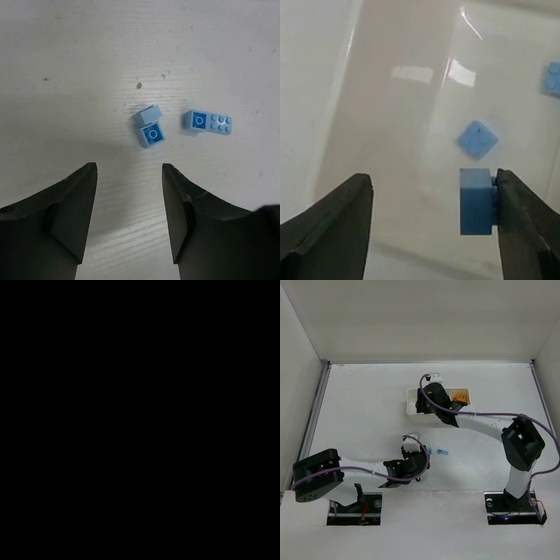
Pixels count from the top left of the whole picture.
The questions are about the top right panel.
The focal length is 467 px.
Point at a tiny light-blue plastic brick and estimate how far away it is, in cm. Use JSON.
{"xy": [478, 200], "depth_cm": 14.4}
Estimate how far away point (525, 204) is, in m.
0.112
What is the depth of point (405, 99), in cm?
24.2
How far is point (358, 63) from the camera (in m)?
0.197
